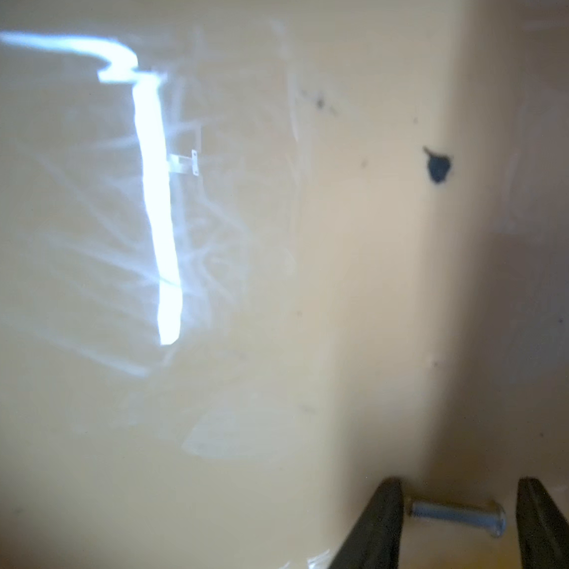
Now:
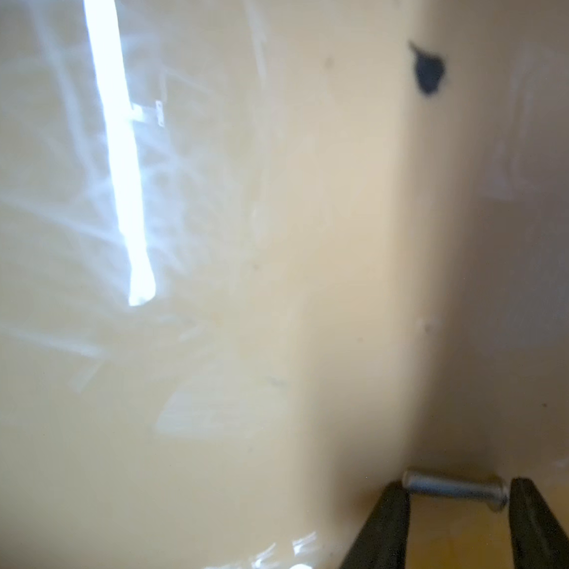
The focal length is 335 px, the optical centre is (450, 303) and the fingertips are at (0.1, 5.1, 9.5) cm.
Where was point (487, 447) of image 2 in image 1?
[488, 475]
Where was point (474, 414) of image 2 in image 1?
[477, 446]
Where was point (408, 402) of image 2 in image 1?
[423, 430]
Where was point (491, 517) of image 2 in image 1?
[491, 543]
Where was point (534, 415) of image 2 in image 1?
[530, 447]
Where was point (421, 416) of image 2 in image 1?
[431, 447]
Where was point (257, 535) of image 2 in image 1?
[276, 553]
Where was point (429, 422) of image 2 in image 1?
[438, 453]
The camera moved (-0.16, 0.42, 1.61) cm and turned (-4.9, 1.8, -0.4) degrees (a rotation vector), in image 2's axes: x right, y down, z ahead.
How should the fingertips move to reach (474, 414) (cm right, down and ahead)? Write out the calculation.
Match in image 1: (477, 446)
Lens distortion: small
Without the rotation = (477, 446) rotated by (4.9, -1.8, 0.4) degrees = (465, 413)
Shift in x = 465 - 474 = -9 px, too small to triangulate
Depth by eye ≈ 8.6 cm
Right of the camera ≈ 0.6 cm
Down from the camera ≈ 2.6 cm
Offset = (right, down, depth) - fingertips = (0.6, 2.6, 8.6) - (0.1, 5.1, 9.5) = (0.5, -2.5, -0.9) cm
Between the fingers? no
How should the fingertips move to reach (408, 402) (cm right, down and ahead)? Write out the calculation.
Match in image 1: (423, 430)
Lens distortion: small
Without the rotation = (423, 430) rotated by (4.9, -1.8, 0.4) degrees = (413, 398)
Shift in x = 413 - 408 = 5 px, too small to triangulate
Depth by eye ≈ 7.8 cm
Right of the camera = (x - centre x) * depth / focal length = (408 - 450) * 7.8 / 335 = -1.0 cm
Down from the camera = (y - centre y) * depth / focal length = (402 - 303) * 7.8 / 335 = 2.3 cm
Offset = (right, down, depth) - fingertips = (-1.0, 2.3, 7.8) - (0.1, 5.1, 9.5) = (-1.1, -2.8, -1.7) cm
Between the fingers? no
